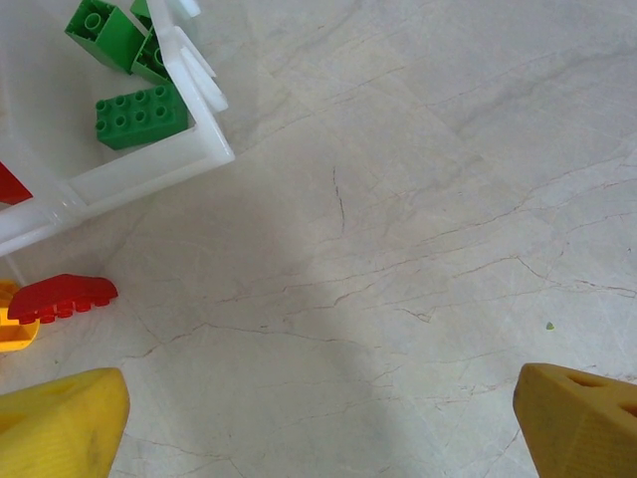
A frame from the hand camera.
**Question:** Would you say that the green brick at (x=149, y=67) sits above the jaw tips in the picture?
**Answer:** Yes.

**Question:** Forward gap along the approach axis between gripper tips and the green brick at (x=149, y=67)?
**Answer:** Around 23.9 centimeters forward.

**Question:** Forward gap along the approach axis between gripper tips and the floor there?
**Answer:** Around 13.8 centimeters forward.

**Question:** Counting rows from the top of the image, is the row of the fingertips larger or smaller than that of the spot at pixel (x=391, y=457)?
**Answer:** The row number is smaller for the fingertips.

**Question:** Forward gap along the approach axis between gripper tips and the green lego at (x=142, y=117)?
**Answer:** Around 22.1 centimeters forward.

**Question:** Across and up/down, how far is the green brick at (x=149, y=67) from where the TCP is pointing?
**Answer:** Shift 12.1 centimeters left and 6.1 centimeters up.

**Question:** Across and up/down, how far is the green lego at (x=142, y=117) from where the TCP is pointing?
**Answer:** Roughly 12.5 centimeters left and 2.9 centimeters up.

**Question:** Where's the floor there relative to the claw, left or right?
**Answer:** From what I can see, right.

